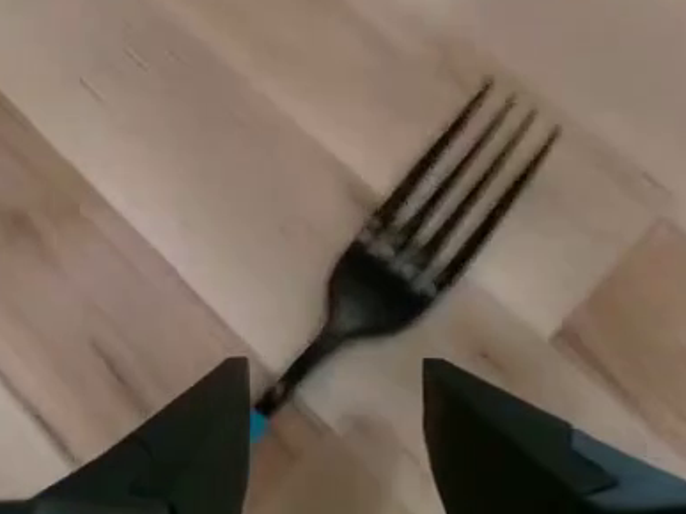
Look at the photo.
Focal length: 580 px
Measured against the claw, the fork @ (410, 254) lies right.
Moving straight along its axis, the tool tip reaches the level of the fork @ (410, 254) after 2.2cm.
